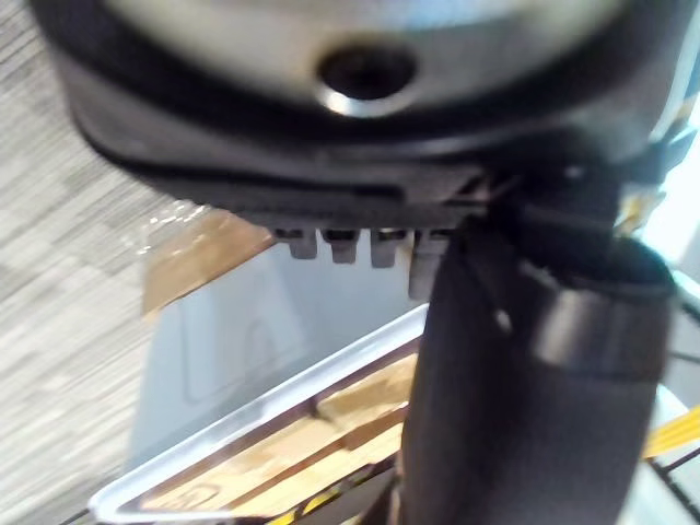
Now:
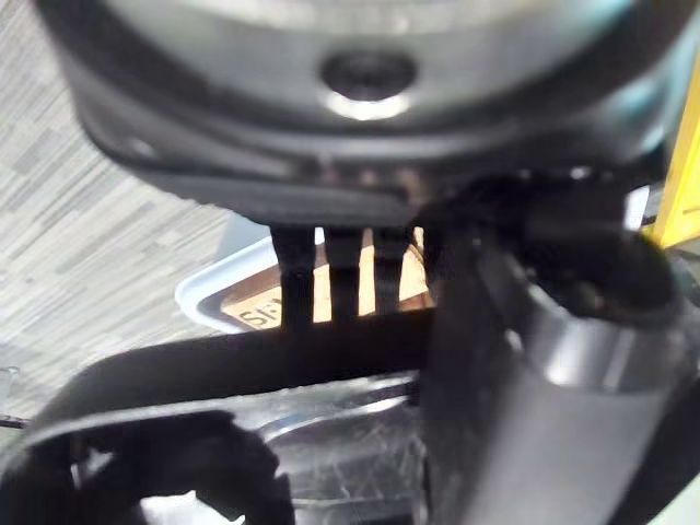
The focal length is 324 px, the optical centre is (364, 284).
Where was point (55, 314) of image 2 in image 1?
out of view
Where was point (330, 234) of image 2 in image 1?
on the gripper
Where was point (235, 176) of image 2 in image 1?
on the gripper
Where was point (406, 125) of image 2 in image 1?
moved
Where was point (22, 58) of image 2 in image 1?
out of view
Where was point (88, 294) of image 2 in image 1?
out of view
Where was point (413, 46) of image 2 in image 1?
moved
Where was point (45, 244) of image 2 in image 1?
out of view
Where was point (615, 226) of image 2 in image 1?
on the gripper
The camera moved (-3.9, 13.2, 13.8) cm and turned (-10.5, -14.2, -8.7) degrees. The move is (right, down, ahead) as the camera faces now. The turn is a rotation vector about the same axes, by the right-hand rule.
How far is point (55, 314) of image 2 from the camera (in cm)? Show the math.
Match in image 1: out of view, so can't triangulate
Depth by eye ≈ 156.2 cm
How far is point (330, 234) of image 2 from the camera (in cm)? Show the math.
Match in image 1: it moves with the camera, so can't triangulate
Depth by eye ≈ 11.5 cm
